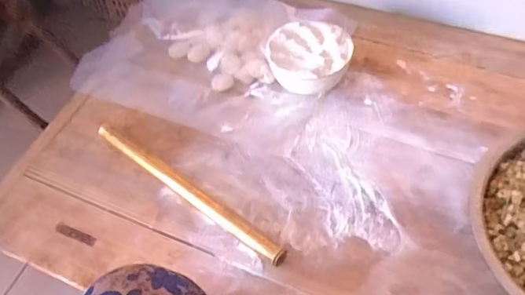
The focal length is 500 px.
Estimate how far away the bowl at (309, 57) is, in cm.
70.8
